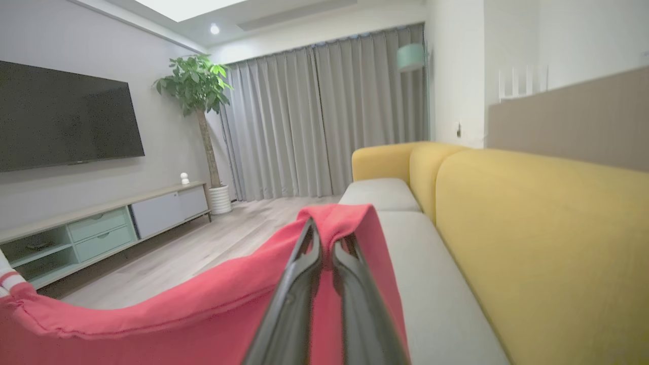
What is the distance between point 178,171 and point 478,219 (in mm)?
3139

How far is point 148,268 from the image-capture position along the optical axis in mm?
1874

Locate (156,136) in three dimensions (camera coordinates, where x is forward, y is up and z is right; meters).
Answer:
(2.689, 0.723, -1.828)

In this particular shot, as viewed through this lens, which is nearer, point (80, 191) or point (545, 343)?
point (545, 343)

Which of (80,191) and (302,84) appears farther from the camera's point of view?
(302,84)

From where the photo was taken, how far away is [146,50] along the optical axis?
8.549 ft

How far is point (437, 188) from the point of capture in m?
1.295

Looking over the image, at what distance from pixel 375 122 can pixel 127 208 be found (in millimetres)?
2845

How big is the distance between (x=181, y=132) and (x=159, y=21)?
48.02 inches

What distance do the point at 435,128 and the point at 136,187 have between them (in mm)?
3154

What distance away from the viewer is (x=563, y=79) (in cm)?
109.2

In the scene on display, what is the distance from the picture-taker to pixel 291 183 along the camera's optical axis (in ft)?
12.382

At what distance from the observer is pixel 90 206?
2.024 m

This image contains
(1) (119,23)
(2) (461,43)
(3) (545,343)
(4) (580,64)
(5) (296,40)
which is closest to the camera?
(3) (545,343)

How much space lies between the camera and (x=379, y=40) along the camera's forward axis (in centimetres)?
305.3

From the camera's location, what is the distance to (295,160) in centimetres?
366.4

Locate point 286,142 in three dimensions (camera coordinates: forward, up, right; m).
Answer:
(3.627, 0.881, -0.550)

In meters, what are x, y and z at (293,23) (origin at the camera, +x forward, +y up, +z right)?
(3.170, 2.317, -0.395)

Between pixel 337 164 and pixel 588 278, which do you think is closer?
pixel 588 278

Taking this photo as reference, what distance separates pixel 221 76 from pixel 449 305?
148.26 inches

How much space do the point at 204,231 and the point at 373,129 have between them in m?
2.411

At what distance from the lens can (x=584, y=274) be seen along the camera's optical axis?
0.334m

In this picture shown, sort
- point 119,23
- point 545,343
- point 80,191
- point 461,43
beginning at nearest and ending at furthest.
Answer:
point 545,343, point 461,43, point 80,191, point 119,23
